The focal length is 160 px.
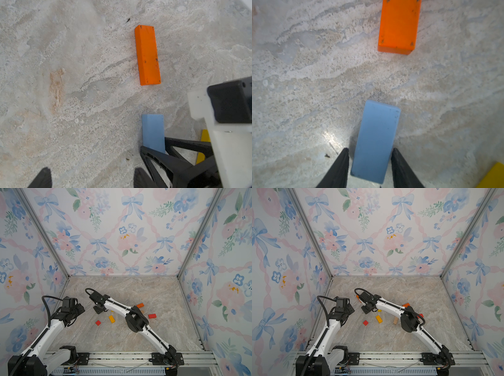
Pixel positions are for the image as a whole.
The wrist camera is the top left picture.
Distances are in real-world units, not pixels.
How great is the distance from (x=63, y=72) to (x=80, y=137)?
3.29 inches

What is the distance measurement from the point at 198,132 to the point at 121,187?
162 mm

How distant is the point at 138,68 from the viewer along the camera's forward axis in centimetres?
25.6

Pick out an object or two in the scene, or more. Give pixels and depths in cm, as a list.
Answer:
- white bracket (229, 155): 15.2 cm

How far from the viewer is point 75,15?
0.698 feet

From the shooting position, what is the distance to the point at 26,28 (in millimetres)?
178

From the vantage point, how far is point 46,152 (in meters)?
0.179

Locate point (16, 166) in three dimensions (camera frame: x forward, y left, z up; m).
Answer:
(0.162, 0.123, -0.078)

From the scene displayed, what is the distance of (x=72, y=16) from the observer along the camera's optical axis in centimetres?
21.0

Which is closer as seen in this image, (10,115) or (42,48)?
(10,115)

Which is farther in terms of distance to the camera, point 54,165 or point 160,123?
point 160,123

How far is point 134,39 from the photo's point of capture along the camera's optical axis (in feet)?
0.853

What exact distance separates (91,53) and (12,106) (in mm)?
121

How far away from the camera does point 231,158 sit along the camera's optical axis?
152mm

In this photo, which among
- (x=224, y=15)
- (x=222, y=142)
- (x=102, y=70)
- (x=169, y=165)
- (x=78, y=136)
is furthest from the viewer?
(x=224, y=15)

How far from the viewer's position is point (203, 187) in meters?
0.168

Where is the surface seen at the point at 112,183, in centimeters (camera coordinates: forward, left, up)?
(22.0, 2.0, -11.3)

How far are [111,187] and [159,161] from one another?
0.076m
